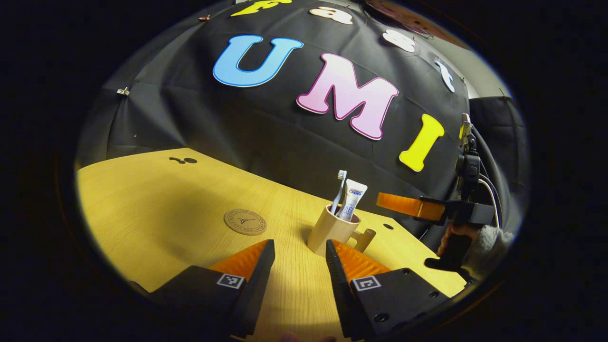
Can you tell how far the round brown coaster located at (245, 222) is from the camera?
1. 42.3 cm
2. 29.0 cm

2. 29.0 cm

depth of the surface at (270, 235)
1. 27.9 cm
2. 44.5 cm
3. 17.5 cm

1. 27.9 cm

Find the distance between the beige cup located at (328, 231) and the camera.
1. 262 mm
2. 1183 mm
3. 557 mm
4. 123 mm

1. 262 mm

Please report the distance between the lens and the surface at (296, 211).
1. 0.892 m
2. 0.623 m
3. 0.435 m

3. 0.435 m

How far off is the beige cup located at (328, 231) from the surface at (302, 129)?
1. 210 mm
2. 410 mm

2. 410 mm

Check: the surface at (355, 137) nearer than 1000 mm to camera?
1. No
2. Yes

2. Yes

